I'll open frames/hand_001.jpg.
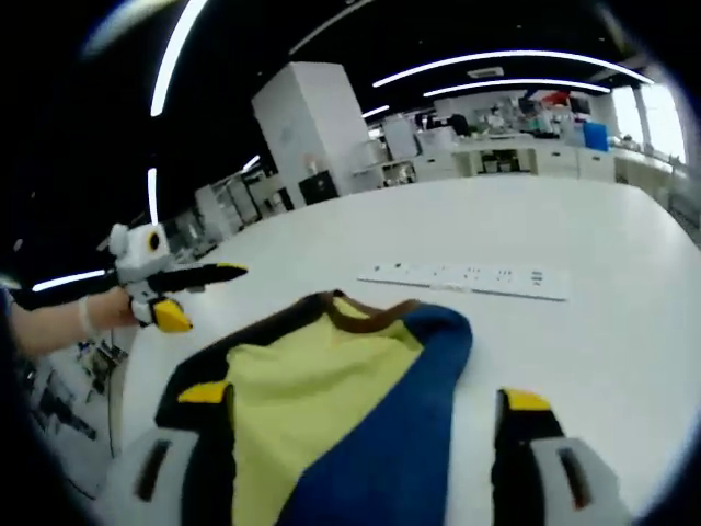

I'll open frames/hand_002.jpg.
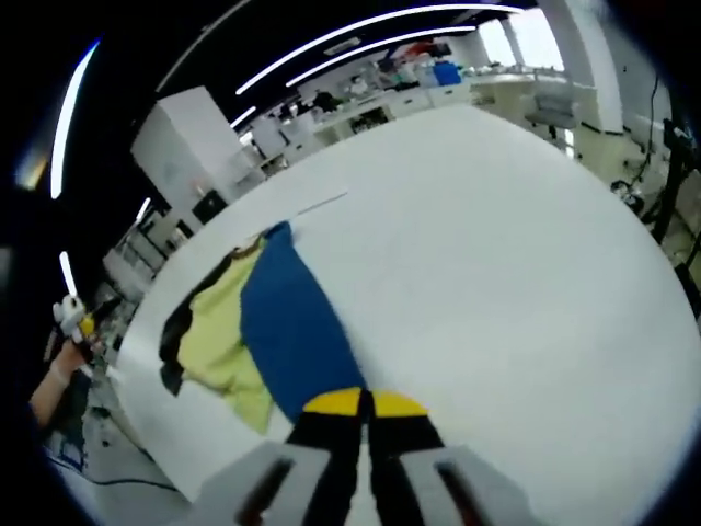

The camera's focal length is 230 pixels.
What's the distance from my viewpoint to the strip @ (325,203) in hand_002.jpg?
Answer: 0.46 metres
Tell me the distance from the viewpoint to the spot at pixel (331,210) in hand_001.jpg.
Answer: 0.88 metres
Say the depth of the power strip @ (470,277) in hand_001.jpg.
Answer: 0.27 metres
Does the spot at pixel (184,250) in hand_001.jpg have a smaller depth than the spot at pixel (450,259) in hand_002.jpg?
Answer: No
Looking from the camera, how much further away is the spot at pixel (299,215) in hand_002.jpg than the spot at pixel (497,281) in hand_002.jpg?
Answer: 0.29 metres
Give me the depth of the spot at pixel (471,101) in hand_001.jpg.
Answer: 3.88 metres
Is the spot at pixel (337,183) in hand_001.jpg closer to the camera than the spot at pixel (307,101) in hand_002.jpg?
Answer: Yes
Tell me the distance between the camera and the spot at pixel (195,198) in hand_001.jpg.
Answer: 4.49 metres
